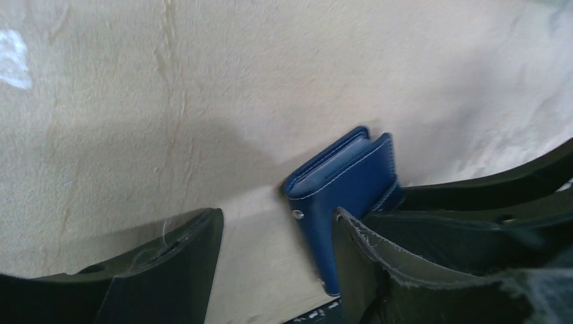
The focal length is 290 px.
Q1. Camera-to-spot at 226,307 range? (in centimeters) Round it.
A1. about 18 centimetres

Q2. Estimate how far from the lens the spot at 319,167 is. (in centimeters) Round it.
A2. about 17 centimetres

Q3. please estimate depth for the spot at 411,161
(in centimeters) Round it.
A3. about 24 centimetres

Q4. Check which of the spot at 67,158 and the spot at 178,169 is farther from the camera.
A4. the spot at 178,169

Q5. How much is the distance from the spot at 67,158 to the spot at 87,102? (in centimeters) Round it.
A5. about 2 centimetres

